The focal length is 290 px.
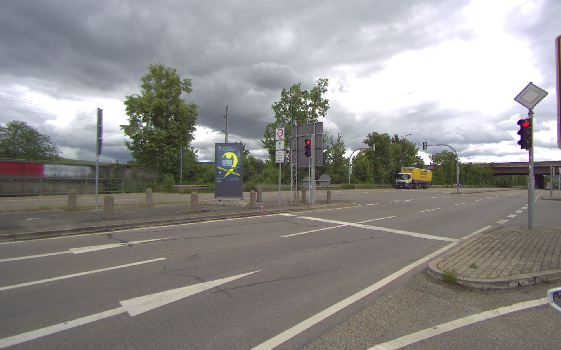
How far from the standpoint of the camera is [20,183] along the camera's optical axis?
72.5 ft

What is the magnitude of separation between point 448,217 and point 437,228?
3.29m

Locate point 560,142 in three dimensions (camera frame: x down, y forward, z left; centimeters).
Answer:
(-97, 840, -810)

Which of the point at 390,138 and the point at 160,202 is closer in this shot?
the point at 160,202

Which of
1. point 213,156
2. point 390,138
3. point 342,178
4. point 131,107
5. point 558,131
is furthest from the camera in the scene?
point 390,138

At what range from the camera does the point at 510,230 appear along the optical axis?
7696mm

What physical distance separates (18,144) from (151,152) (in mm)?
29523

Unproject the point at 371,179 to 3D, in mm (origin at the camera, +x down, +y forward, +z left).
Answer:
(347, 52871, -16326)

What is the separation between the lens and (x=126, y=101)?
2242 centimetres

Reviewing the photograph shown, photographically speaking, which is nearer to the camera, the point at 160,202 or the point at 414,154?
the point at 160,202

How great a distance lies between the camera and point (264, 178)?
107ft

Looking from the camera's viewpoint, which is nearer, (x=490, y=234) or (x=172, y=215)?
(x=490, y=234)

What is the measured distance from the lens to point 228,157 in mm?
14306

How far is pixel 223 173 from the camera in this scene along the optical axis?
14.3 metres

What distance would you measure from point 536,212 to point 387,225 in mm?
10145

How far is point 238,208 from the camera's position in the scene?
1085 centimetres

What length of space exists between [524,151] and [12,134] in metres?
55.3

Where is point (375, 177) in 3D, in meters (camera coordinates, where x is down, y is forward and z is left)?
(0.05, 54.74, -17.68)

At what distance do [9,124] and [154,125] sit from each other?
31.5m

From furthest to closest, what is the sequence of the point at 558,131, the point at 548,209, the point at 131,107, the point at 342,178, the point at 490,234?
the point at 342,178
the point at 131,107
the point at 548,209
the point at 558,131
the point at 490,234

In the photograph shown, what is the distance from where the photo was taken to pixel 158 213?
954 cm

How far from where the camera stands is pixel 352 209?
43.2ft

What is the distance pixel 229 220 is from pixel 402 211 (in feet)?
26.4
